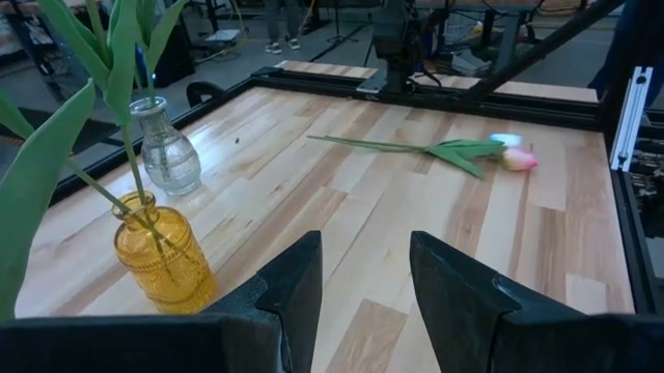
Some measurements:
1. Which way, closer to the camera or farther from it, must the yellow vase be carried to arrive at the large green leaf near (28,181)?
closer
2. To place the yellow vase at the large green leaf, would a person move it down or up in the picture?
up
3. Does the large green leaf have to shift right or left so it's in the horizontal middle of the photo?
right
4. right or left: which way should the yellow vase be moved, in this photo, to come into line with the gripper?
right
